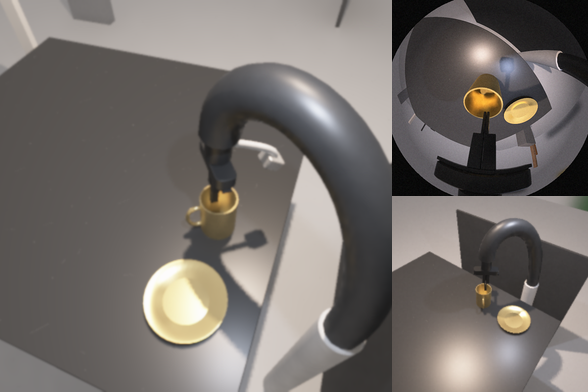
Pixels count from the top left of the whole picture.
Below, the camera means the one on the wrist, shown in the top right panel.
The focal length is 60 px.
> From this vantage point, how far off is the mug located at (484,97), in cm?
23.9 cm
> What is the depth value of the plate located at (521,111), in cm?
29.2 cm
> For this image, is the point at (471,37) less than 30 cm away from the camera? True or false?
true
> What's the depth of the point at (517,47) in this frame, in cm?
70.8 cm
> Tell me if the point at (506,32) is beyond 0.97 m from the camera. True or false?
false
